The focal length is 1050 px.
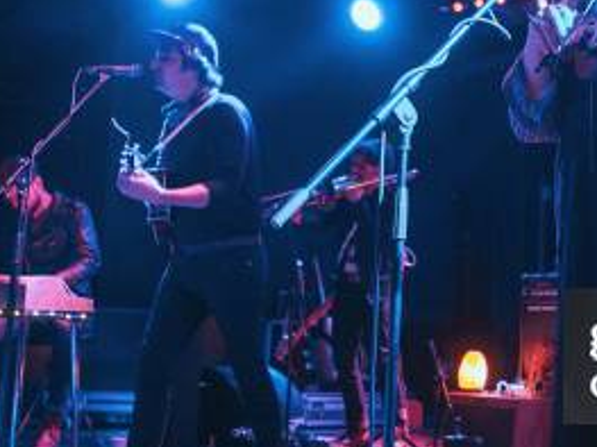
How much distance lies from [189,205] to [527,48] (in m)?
2.15

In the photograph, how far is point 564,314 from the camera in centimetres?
241

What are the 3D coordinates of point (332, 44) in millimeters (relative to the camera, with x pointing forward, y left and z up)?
(11045, -361, 1885)

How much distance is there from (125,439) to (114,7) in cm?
573

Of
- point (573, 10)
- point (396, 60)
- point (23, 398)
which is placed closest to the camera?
point (573, 10)

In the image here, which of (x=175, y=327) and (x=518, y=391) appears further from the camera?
(x=518, y=391)

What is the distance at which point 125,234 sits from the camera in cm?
1023

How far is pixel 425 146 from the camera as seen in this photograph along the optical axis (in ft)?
37.3

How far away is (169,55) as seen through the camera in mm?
4522

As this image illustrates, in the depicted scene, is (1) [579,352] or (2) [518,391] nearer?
(1) [579,352]

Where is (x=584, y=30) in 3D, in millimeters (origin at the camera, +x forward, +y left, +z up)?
(2183, -610, 413)

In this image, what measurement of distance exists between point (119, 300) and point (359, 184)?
3602 mm

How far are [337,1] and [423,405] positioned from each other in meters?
4.04

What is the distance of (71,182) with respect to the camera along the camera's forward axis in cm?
1065

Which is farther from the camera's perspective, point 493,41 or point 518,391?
point 493,41

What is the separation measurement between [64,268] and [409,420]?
10.5 feet

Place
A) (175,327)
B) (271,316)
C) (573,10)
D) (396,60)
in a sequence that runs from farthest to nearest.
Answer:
(396,60) > (271,316) > (175,327) > (573,10)

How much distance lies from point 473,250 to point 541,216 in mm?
1050

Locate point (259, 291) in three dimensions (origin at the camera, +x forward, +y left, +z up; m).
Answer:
(4.39, 0.15, -0.28)

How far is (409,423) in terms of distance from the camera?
8.92 meters

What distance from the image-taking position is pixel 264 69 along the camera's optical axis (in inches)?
432

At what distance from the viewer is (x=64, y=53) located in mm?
10508

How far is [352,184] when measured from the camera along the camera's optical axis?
735 centimetres
